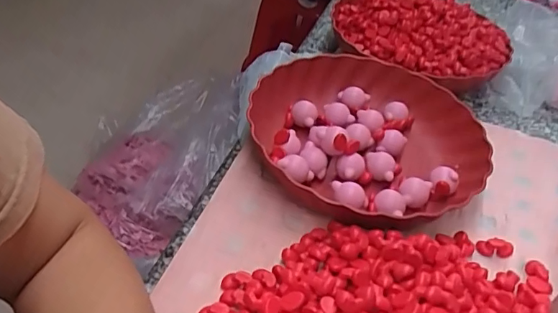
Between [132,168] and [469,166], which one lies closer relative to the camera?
[469,166]

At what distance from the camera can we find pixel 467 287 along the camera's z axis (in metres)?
0.381

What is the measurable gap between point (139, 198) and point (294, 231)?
78.7 centimetres

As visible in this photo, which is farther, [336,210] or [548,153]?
[548,153]

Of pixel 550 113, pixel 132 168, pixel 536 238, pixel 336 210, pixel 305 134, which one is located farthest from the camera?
pixel 132 168

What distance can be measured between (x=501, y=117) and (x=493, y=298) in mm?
322

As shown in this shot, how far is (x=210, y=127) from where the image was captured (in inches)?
48.51

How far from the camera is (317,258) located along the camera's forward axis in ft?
1.365

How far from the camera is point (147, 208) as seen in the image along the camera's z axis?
3.724 ft

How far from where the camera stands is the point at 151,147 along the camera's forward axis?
4.468 ft

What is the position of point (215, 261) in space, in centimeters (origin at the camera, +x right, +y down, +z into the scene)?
(-5.5, 9.0, 42.5)

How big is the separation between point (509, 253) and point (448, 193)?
0.078 meters

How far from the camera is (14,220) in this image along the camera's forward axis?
297 mm

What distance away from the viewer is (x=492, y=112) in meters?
0.629

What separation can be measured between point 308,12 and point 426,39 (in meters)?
1.128

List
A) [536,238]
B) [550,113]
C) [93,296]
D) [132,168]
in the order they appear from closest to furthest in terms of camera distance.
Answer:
1. [93,296]
2. [536,238]
3. [550,113]
4. [132,168]

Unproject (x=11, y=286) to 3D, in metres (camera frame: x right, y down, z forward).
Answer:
(-0.186, 0.090, 0.345)

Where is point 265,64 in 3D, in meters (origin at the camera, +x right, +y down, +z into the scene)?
(-0.017, -0.116, 0.623)

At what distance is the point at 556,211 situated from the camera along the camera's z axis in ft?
1.679

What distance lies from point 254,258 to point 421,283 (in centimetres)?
13.9

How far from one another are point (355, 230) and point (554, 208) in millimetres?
242

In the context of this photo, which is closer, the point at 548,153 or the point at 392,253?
the point at 392,253

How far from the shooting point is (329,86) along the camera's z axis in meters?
0.593
